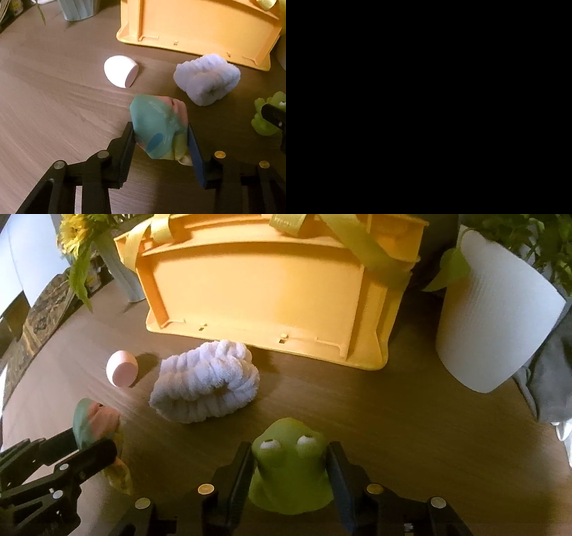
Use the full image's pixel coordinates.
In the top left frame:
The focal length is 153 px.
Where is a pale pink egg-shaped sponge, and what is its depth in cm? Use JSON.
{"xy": [121, 71], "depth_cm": 16.7}
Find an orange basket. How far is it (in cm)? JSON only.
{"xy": [200, 15], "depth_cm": 19.7}
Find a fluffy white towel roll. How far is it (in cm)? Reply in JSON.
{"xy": [207, 80], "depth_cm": 15.9}
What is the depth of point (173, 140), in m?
0.101
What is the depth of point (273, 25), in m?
0.177
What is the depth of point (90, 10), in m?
0.291
